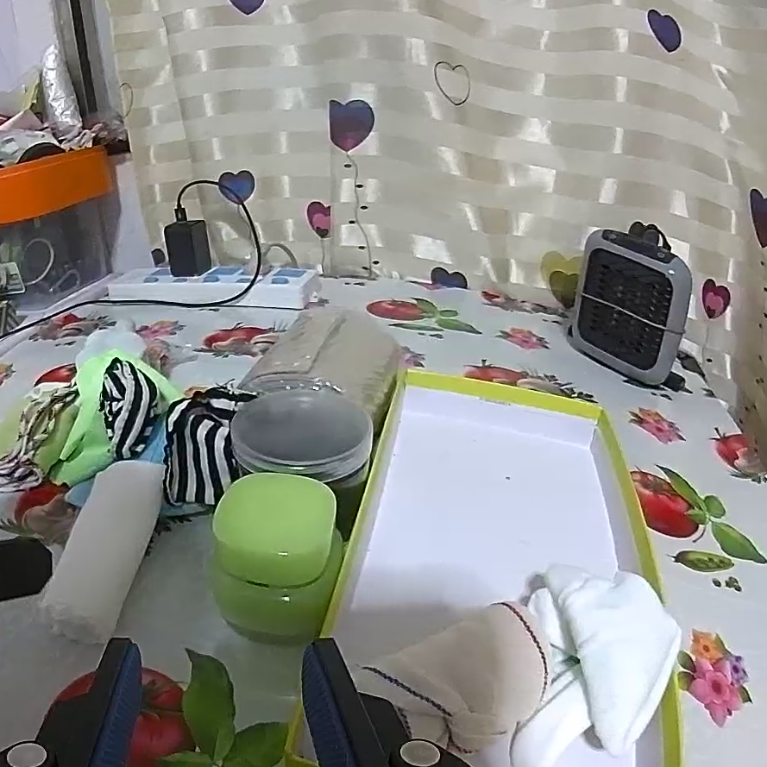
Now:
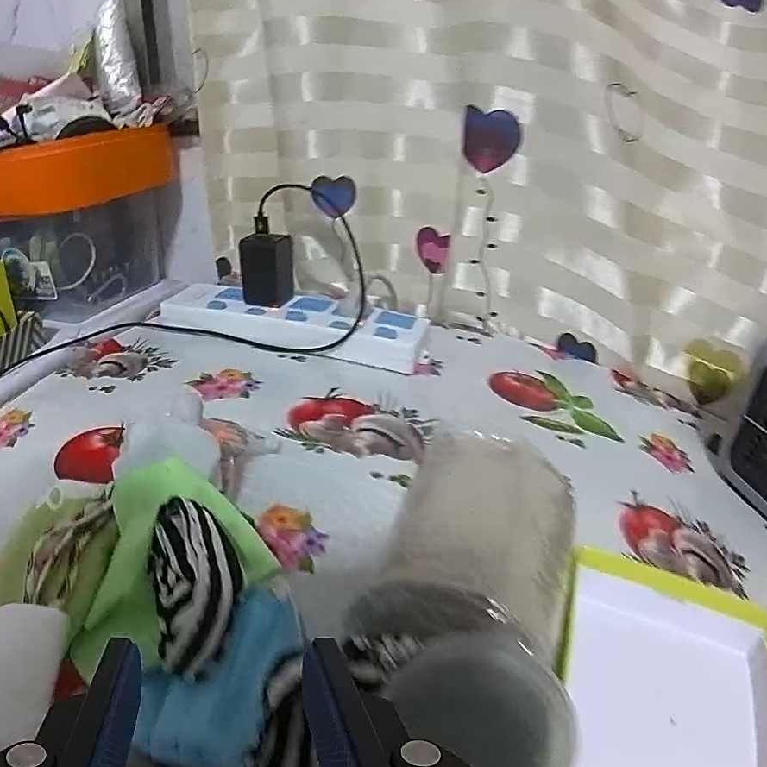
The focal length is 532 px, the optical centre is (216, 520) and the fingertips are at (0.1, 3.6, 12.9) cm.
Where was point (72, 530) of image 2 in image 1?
[50, 399]
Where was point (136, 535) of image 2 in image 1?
[92, 389]
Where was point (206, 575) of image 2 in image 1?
[133, 391]
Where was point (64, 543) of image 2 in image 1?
[44, 406]
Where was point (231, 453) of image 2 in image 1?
[158, 355]
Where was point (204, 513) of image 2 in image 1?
[135, 369]
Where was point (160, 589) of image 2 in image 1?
[108, 414]
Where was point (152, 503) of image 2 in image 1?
[101, 369]
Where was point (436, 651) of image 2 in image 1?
[271, 397]
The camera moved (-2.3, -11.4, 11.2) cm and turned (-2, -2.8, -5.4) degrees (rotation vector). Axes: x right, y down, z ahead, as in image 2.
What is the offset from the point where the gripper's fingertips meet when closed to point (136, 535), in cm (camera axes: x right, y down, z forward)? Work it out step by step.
Same point in image 1: (92, 389)
Lens distortion: small
Without the rotation = (92, 389) rotated by (2, 2.8, 5.4) degrees = (132, 361)
Disparity in y = 361 - 535 = -174 px
Pixels from centre = 361 - 520 = -159 px
Depth = (focal length · move down - pixels from centre · move ahead) / disparity = (532 · (-11.4) - (-159) · 11.2) / (-174) = (-6064.8 - (-1780.8)) / (-174) = -4284 / (-174) = 24.6 cm
Right of the camera = (x - centre x) · depth / focal length = (136 - 216) · 24.6 / 532 = -3.7 cm
Down from the camera = (y - centre y) · depth / focal length = (535 - 520) · 24.6 / 532 = 0.7 cm
Offset = (right, down, depth) - fingertips = (-3.7, 0.7, 24.6) - (0.1, 3.6, 12.9) = (-3.8, -2.9, 11.7) cm
If I closed now, would that point be between the fingertips? no
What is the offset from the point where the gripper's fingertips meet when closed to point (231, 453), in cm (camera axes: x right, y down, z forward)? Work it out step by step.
Same point in image 1: (158, 355)
Lens distortion: too large to triangulate
Depth by eye ≈ 31.7 cm
Right of the camera = (x - centre x) · depth / focal length = (231 - 216) · 31.7 / 532 = 0.9 cm
Down from the camera = (y - centre y) · depth / focal length = (453 - 520) · 31.7 / 532 = -4.0 cm
Offset = (right, down, depth) - fingertips = (0.9, -4.0, 31.7) - (0.1, 3.6, 12.9) = (0.8, -7.6, 18.8) cm
If I closed now, would that point be between the fingertips? no
